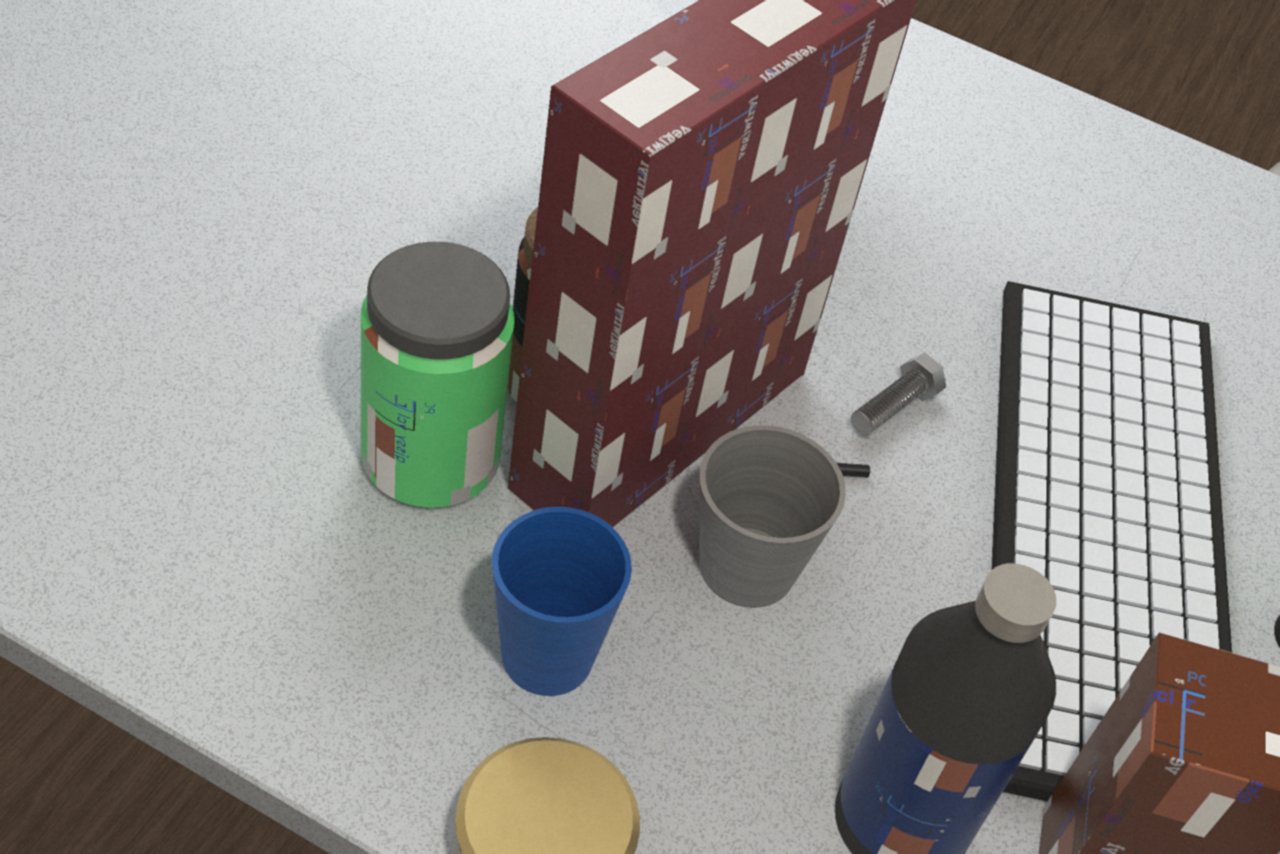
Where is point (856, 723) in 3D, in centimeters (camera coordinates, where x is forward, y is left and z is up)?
(87.3, -11.1, -15.2)

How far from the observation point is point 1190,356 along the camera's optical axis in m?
1.050

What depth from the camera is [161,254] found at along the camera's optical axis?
1020 mm

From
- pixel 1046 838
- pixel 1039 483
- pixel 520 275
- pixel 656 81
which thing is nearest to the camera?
pixel 656 81

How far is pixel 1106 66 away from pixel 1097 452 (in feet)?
6.567

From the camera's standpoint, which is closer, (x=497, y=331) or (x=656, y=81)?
(x=656, y=81)

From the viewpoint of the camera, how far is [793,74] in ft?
2.495

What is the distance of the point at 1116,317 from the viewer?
41.87 inches

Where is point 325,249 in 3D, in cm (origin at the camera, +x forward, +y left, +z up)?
(103.9, 19.1, 10.8)

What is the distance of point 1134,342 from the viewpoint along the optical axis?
1051mm

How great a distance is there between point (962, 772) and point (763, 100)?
1.001 ft

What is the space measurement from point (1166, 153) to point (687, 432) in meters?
0.479

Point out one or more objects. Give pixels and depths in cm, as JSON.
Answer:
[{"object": "bolt", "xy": [901, 393], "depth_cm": 99.6}, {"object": "box", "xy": [690, 236], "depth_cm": 78.1}]

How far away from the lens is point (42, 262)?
100.4 centimetres

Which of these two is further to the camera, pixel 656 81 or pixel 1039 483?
pixel 1039 483

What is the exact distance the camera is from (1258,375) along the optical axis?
3.513 ft

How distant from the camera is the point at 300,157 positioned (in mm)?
1088
